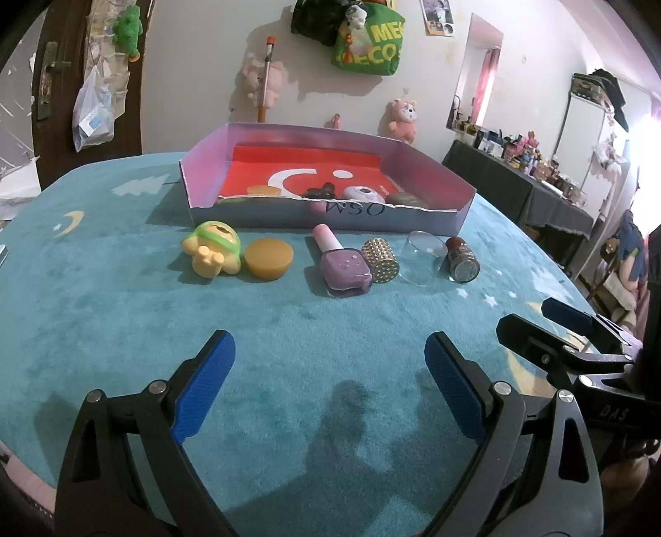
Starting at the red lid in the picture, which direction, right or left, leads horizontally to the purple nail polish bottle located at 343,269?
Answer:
left
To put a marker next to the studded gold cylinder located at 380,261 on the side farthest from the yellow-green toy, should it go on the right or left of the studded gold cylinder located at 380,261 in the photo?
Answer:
right
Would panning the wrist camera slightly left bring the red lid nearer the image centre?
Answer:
no
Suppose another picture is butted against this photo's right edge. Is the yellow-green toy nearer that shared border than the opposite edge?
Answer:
no
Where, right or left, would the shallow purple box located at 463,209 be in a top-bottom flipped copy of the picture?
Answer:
right
